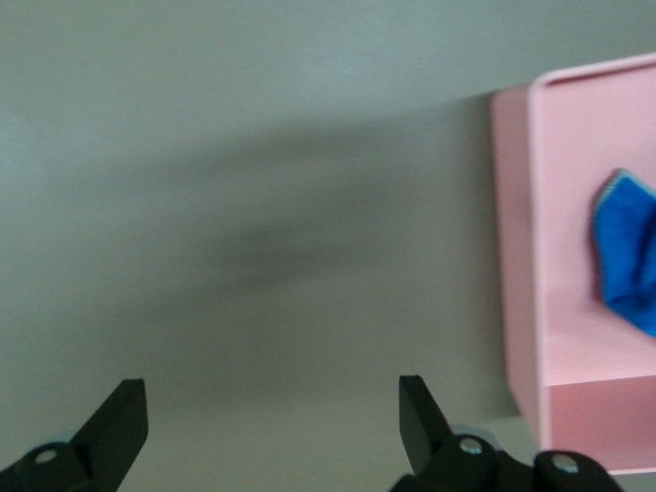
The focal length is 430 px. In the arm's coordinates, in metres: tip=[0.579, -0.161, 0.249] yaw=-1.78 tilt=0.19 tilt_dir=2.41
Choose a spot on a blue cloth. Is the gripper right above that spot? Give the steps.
Blue cloth: at (625, 214)
Where the gripper would land: (314, 216)
Gap right in the image ≈ 0.271 m
Gap up in the image ≈ 0.008 m
Image right, in the arm's axes = (cos(yaw), sin(yaw)) = (cos(-1.78), sin(-1.78)) = (-0.208, -0.978)
Image up, in the arm's axes = (-sin(yaw), cos(yaw)) = (0.978, -0.208)
Move = gap right * image right + gap up * image up = 0.271 * (-0.208, -0.978) + 0.008 * (0.978, -0.208) = (-0.049, -0.267) m
New position = tip + move = (0.579, -0.161) + (-0.049, -0.267) = (0.530, -0.428) m
Distance to move = sqrt((-0.049)^2 + (-0.267)^2) = 0.271 m
Lined up (within 0.02 m)? 0.271 >= 0.02, so no
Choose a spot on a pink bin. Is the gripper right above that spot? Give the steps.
Pink bin: at (575, 125)
Where the gripper would land: (314, 216)
Gap right in the image ≈ 0.224 m
Gap up in the image ≈ 0.083 m
Image right, in the arm's axes = (cos(yaw), sin(yaw)) = (cos(-1.78), sin(-1.78)) = (-0.208, -0.978)
Image up, in the arm's axes = (-sin(yaw), cos(yaw)) = (0.978, -0.208)
Move = gap right * image right + gap up * image up = 0.224 * (-0.208, -0.978) + 0.083 * (0.978, -0.208) = (0.035, -0.236) m
New position = tip + move = (0.579, -0.161) + (0.035, -0.236) = (0.614, -0.397) m
Distance to move = sqrt(0.035^2 + (-0.236)^2) = 0.239 m
Lined up (within 0.02 m)? 0.239 >= 0.02, so no
